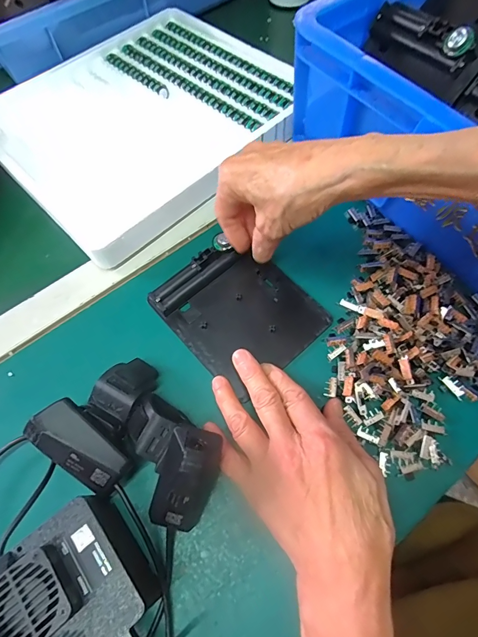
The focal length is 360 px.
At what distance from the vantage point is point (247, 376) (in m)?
0.28

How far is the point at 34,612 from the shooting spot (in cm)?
18.8

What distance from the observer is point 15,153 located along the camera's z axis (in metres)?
0.41

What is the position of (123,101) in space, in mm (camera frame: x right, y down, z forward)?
(-141, -264, 436)

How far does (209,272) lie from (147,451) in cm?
15.9

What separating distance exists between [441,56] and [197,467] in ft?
1.22

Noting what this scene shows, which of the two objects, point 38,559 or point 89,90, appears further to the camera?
point 89,90

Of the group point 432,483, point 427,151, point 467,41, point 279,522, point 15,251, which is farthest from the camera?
point 15,251

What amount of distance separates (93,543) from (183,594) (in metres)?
0.07

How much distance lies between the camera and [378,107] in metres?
0.27

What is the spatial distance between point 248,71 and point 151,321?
13.41 inches

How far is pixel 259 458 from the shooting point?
242 millimetres

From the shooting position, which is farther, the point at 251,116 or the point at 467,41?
the point at 251,116

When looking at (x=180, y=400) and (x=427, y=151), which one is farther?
(x=180, y=400)

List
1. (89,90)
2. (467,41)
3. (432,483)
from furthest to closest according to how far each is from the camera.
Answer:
(89,90) → (467,41) → (432,483)

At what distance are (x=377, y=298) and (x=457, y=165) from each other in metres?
0.13

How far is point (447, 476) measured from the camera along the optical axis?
0.25 meters

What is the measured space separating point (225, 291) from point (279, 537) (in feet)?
0.64

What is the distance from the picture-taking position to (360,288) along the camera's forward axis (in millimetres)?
315

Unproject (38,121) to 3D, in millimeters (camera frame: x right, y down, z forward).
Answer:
(-241, -236, 430)

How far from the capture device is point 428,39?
30.5 centimetres

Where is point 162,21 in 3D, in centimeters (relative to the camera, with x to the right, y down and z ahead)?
(-10.7, -41.4, 49.8)

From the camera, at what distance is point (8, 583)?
0.19 m
